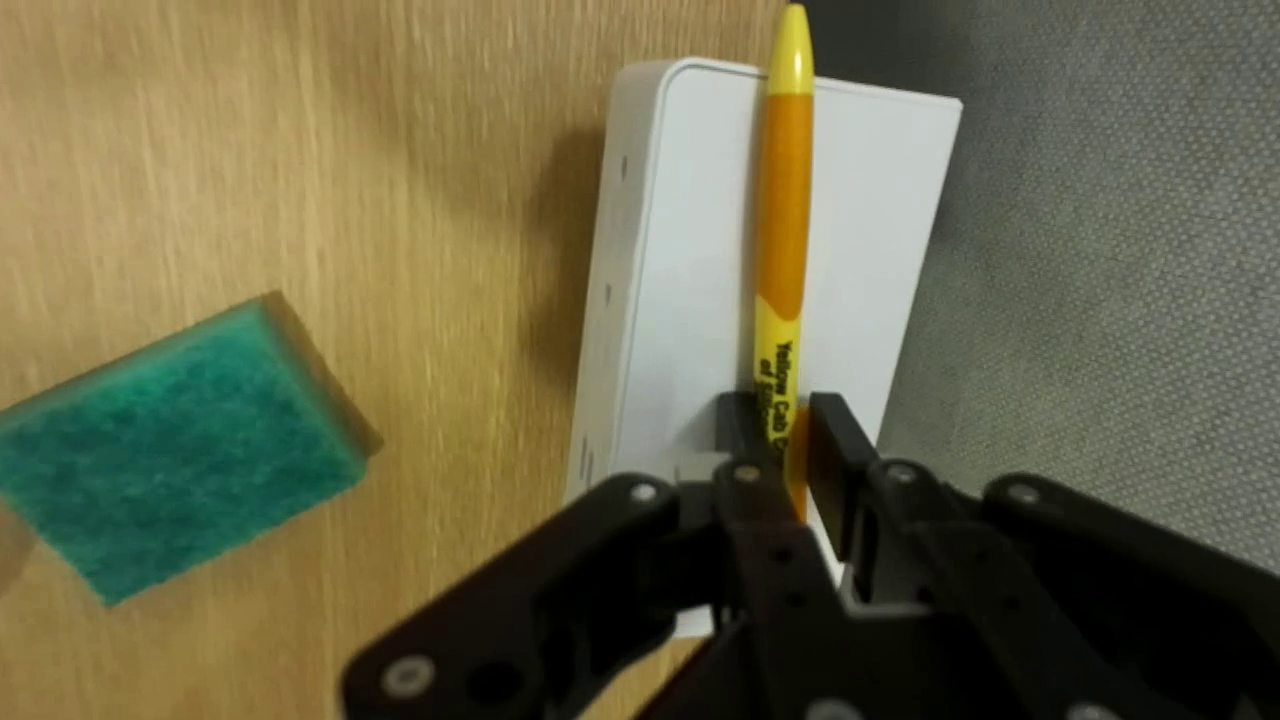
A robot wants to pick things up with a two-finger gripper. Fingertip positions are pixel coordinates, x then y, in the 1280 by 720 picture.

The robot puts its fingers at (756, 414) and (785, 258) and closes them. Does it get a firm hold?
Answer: No

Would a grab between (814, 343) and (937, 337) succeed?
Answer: No

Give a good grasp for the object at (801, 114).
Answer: [[702, 266], [842, 258]]

